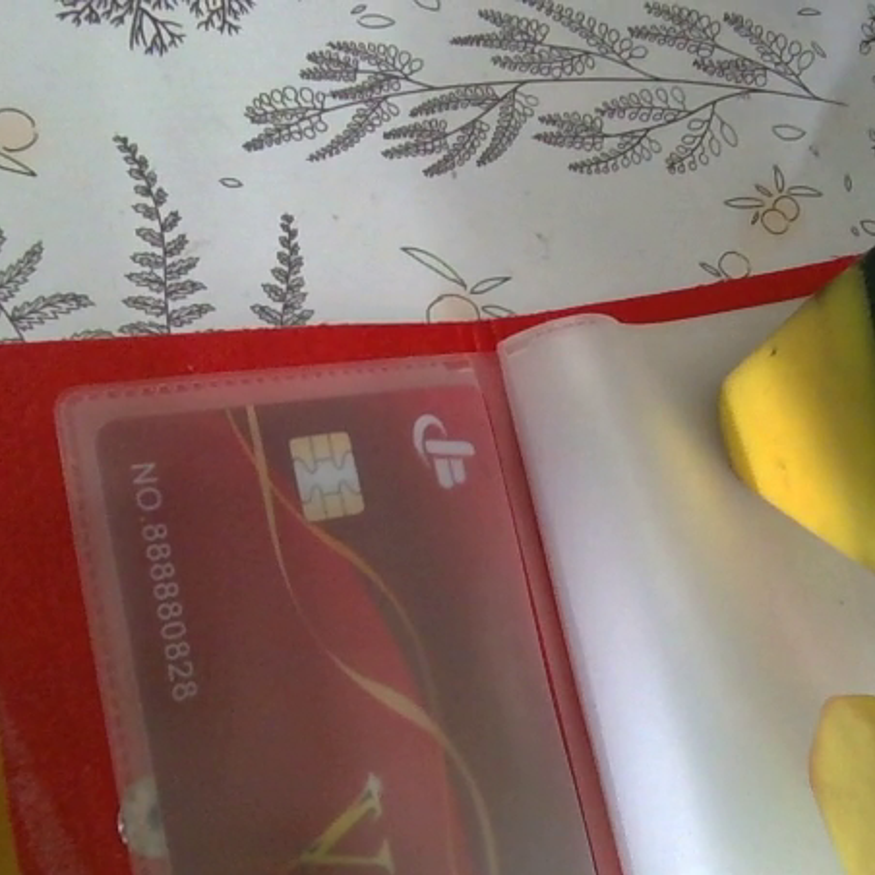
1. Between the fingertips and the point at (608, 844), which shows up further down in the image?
the point at (608, 844)
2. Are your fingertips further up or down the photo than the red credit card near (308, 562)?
down
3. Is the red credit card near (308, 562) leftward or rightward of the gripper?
left
